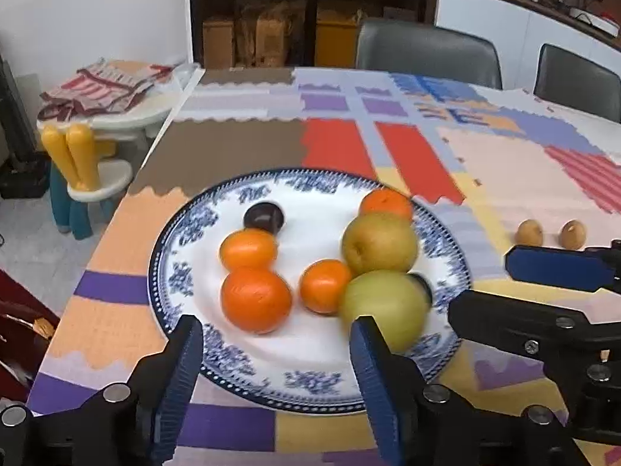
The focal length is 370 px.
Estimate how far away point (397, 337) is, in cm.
17.0
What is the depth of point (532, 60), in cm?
102.0
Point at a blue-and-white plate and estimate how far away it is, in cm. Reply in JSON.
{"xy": [295, 368], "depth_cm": 18.4}
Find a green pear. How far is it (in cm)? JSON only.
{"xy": [377, 239], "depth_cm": 20.8}
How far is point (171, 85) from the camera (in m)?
1.21
